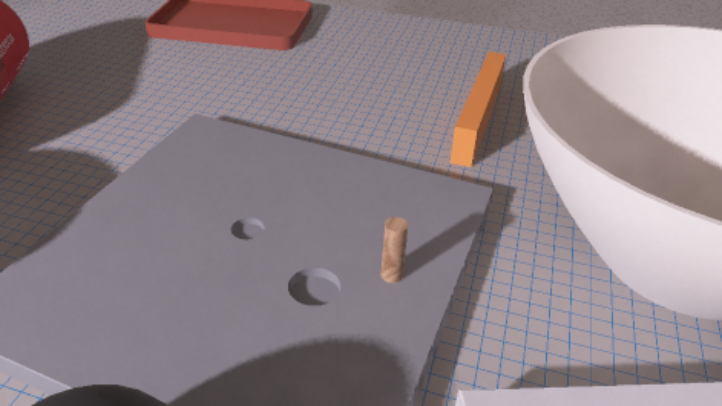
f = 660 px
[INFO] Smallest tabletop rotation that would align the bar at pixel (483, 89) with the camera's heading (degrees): 17
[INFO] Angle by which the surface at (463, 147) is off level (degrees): 90
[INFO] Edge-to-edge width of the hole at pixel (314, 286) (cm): 2.3
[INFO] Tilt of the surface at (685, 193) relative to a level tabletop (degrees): 51
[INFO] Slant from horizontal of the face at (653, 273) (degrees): 56
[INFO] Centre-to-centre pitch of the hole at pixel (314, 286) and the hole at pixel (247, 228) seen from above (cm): 4.9
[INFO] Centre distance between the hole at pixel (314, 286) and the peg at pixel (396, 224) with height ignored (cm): 3.4
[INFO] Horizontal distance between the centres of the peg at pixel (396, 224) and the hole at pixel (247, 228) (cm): 7.2
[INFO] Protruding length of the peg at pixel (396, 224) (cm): 2.9
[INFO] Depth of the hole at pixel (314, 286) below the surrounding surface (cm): 0.5
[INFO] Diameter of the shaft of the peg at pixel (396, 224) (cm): 1.0
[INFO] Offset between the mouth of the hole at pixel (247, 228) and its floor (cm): 0.4
